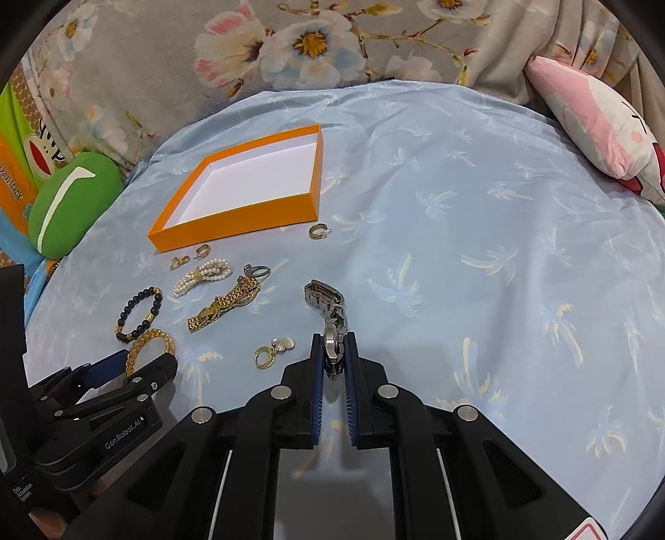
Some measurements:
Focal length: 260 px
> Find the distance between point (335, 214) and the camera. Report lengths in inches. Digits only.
9.4
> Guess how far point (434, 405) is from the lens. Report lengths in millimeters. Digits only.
121
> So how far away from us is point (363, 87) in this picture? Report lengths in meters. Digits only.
0.411
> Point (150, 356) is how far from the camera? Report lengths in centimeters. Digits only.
17.2
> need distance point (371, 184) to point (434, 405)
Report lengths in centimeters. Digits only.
21.8
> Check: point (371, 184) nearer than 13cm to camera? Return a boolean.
False
